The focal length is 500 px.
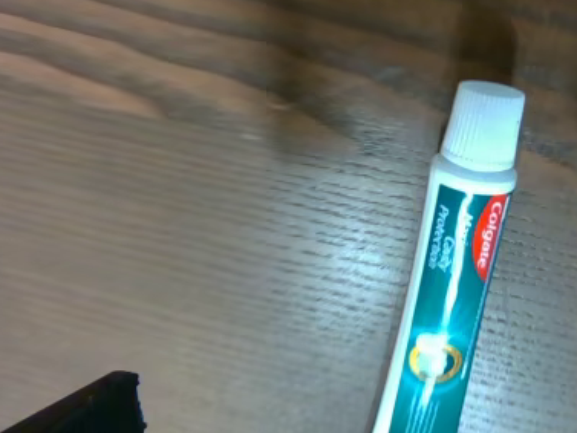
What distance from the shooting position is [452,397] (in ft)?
0.473

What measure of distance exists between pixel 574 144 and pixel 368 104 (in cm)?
5.6

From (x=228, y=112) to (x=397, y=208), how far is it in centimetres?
5.6

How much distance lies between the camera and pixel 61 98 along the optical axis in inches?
6.39

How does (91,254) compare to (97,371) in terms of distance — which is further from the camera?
(97,371)

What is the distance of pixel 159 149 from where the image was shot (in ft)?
0.520

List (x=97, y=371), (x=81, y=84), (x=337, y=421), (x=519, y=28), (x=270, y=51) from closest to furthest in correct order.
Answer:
(x=519, y=28)
(x=270, y=51)
(x=81, y=84)
(x=337, y=421)
(x=97, y=371)

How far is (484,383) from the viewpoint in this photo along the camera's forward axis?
156 mm

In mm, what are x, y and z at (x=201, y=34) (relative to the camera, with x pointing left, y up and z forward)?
(23, 50, 141)

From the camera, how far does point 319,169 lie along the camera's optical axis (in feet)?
0.476

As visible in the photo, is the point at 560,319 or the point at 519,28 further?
the point at 560,319

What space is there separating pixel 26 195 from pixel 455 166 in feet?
0.466

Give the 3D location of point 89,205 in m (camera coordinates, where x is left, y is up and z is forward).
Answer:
(0.064, 0.003, 0.174)

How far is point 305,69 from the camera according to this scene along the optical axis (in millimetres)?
136

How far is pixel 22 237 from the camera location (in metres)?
0.188

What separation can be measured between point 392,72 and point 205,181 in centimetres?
6.6

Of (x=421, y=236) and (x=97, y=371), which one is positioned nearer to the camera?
(x=421, y=236)

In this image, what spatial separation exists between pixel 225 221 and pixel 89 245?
0.170 feet

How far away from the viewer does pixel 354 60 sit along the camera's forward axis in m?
0.131

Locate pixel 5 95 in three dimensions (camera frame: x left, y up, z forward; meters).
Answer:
(0.086, 0.037, 0.168)

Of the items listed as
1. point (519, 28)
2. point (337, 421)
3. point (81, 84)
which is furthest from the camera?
point (337, 421)

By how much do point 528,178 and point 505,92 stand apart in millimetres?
31

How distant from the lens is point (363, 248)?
5.92 inches
